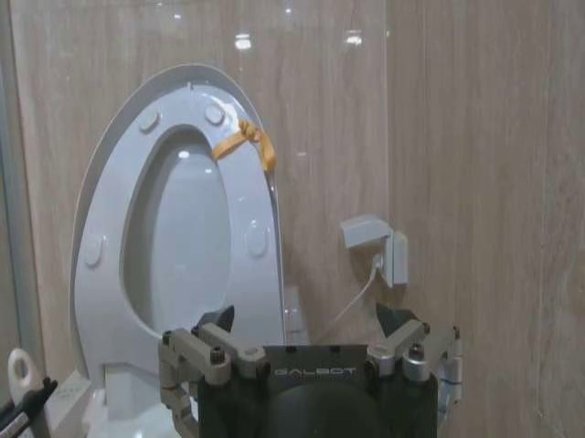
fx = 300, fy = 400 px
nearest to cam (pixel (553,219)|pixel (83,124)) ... pixel (553,219)
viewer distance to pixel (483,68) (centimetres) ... 38.6
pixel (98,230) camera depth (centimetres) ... 50.6
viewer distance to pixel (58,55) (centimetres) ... 80.0
